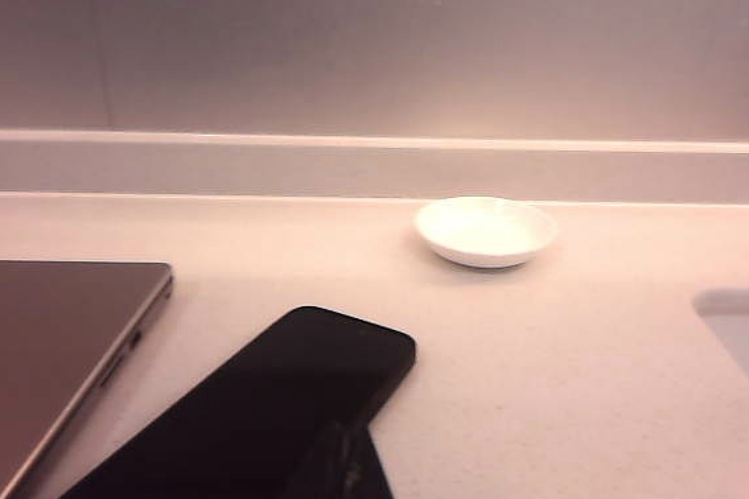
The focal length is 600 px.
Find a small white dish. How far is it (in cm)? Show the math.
Location: (486, 231)
Edge pixels: (416, 232), (556, 232)
Size in the image = 556 − 416 = 140 px
Physical size ≈ 10.2 cm
Distance from the camera = focal length × physical size ÷ size in the image = 600 × 10.2 ÷ 140 = 43.7 cm
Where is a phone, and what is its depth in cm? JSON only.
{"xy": [242, 429], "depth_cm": 25.9}
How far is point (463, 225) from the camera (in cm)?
46.9
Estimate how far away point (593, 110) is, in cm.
52.3
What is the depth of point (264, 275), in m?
0.40
